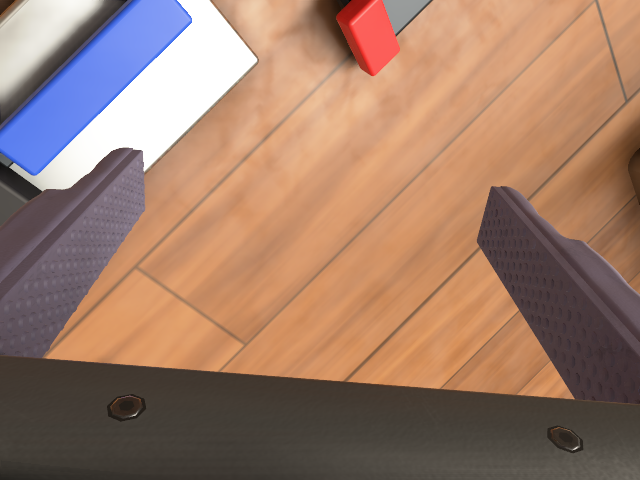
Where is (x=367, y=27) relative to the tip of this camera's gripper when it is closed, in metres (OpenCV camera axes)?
(0.033, -0.128, 0.162)

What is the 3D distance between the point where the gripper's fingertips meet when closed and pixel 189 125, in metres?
0.19

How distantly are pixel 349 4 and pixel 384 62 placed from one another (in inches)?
2.07

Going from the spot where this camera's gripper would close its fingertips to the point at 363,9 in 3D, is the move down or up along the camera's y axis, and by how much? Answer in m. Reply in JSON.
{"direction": "up", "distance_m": 0.136}

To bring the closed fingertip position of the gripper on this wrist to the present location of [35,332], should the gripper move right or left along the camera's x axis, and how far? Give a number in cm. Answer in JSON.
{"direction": "left", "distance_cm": 6.2}

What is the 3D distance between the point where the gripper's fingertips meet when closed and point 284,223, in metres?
0.25

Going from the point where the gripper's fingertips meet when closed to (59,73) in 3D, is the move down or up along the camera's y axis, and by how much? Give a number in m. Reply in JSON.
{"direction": "up", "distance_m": 0.075}

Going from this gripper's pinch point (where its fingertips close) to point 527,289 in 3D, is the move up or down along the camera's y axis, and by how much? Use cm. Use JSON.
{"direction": "down", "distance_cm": 3.1}

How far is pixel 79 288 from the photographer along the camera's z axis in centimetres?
14.6

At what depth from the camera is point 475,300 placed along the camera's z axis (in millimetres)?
606

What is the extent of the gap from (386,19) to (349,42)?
1.15 inches

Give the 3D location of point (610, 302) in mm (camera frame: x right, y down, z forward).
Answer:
(70, 15, 132)

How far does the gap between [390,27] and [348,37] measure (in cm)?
3.2

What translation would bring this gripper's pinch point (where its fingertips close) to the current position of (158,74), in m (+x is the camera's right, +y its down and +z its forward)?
(-0.101, -0.088, 0.137)

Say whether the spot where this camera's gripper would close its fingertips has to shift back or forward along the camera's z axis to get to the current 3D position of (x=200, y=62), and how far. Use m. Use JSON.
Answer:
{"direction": "forward", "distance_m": 0.145}

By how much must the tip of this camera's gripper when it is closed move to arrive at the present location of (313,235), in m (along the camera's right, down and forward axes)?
(-0.005, 0.012, 0.264)

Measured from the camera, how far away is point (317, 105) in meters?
0.42

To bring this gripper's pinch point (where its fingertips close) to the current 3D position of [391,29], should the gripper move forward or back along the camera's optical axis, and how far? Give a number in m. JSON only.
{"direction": "forward", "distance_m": 0.178}

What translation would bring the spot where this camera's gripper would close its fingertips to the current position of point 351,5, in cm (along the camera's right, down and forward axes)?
(2.2, -14.0, 15.7)

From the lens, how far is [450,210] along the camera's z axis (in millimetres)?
530
